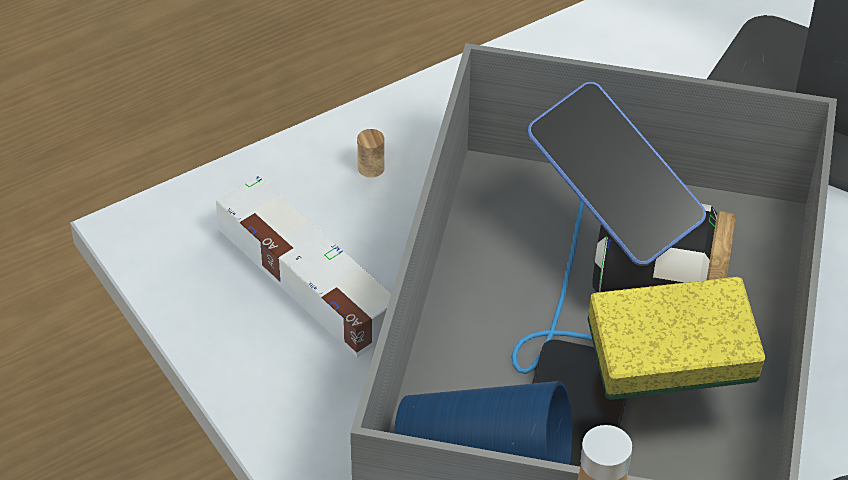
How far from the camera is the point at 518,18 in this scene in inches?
117.48

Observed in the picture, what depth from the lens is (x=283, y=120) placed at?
2830mm

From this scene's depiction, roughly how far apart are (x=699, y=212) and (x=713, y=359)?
14.8 cm

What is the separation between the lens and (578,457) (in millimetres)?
1426

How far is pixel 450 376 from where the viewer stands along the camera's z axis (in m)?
1.490

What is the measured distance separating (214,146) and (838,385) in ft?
4.803

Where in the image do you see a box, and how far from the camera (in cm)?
[305,264], 152.1 cm

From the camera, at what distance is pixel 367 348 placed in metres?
1.507

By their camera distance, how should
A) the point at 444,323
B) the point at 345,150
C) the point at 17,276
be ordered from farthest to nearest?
the point at 17,276 > the point at 345,150 > the point at 444,323

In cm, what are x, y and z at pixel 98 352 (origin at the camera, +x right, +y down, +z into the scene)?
(-42.7, 14.8, 253.8)

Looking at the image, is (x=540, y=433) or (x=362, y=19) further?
(x=362, y=19)

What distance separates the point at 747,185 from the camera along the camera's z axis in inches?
63.56

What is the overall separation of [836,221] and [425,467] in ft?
1.564

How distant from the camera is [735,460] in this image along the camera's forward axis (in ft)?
4.723

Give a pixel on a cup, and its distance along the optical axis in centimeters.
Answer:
(495, 419), 136.2 centimeters

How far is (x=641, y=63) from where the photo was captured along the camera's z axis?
1733 mm

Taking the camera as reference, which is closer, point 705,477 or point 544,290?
point 705,477

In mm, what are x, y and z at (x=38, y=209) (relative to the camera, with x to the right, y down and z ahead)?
(-540, -43, 2708)

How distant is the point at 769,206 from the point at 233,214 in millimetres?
445
